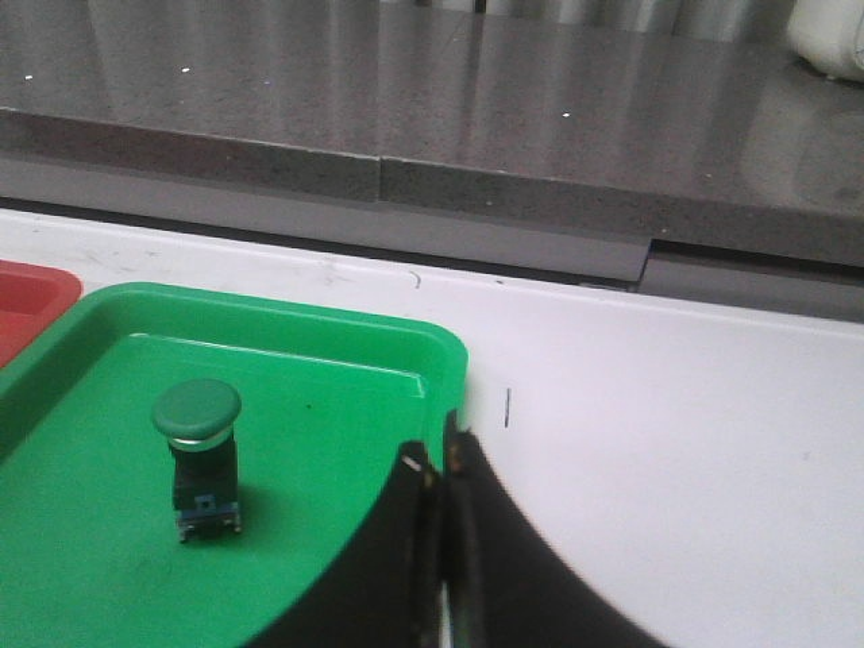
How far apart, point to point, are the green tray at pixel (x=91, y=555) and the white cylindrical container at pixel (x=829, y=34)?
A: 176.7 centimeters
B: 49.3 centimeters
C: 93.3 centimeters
C
